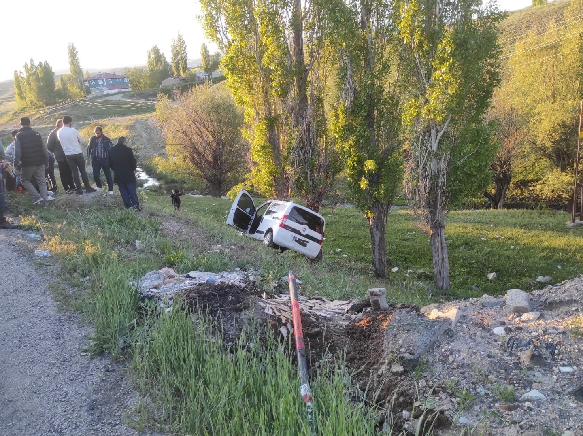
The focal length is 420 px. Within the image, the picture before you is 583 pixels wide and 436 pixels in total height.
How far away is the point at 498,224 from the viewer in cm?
2053

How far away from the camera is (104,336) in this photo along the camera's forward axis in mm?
4852

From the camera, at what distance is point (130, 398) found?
4.07 m

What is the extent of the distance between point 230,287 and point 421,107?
833 centimetres

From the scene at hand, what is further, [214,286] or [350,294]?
[350,294]

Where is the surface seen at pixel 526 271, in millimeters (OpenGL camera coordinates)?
(7891, -1810, -14285)

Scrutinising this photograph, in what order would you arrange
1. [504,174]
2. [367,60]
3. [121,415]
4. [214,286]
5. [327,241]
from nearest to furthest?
[121,415] → [214,286] → [367,60] → [327,241] → [504,174]

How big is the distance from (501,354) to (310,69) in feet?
36.9

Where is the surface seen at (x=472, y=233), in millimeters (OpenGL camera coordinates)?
(7956, -675, -18657)

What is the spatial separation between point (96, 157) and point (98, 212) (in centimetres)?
220

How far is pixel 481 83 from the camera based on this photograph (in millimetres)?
11273

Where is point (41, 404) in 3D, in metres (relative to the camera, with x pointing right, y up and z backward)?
(-2.35, -1.75, -3.96)

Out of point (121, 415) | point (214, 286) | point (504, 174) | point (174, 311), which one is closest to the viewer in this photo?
point (121, 415)

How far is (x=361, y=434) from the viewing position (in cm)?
302

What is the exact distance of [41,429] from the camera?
12.0 feet

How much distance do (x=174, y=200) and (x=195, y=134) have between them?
15.6 meters

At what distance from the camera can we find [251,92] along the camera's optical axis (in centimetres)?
1425

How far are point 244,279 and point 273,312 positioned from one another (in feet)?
4.69

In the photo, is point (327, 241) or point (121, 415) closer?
point (121, 415)

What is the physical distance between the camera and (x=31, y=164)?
1037 cm

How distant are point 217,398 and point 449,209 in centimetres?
1038

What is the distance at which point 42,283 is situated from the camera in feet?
21.5

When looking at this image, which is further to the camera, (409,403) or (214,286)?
(214,286)
